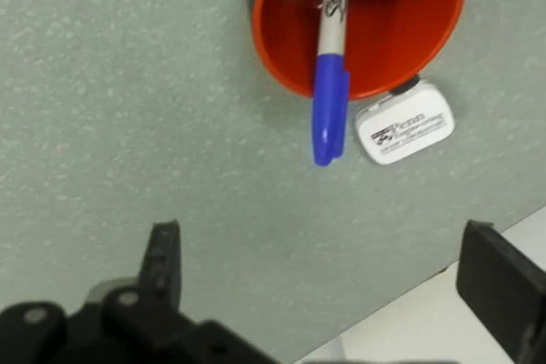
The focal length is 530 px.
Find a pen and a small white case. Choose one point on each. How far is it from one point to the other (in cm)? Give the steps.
Pen: pixel (331, 52), depth ≈ 24.1 cm
Small white case: pixel (406, 124), depth ≈ 35.7 cm
Offset across the image ≈ 7.8 cm
Depth offset = 35.7 - 24.1 = 11.6 cm
Straight-line distance = sqrt(offset across the image^2 + depth offset^2) = sqrt(7.8^2 + 11.6^2) = 14.0 cm
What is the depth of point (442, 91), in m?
0.359
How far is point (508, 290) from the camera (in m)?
0.133
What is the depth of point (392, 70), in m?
0.251
